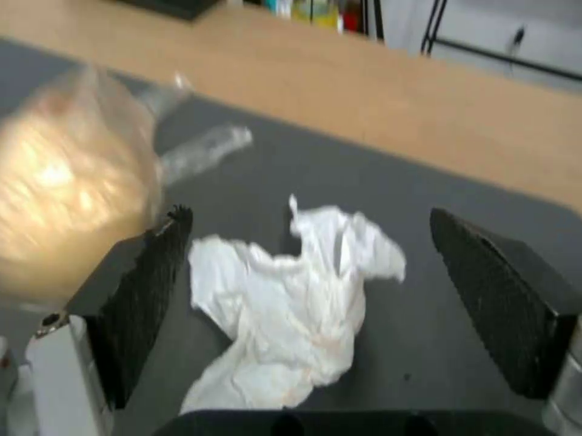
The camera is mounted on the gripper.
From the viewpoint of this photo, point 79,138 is 13.5 cm away.
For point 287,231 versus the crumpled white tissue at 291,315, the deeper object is point 287,231.
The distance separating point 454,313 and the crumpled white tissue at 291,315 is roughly 10.4 cm.
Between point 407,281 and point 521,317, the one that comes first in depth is point 521,317.
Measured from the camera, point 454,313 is 17.4 cm away.
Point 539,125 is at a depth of 36.0 cm.
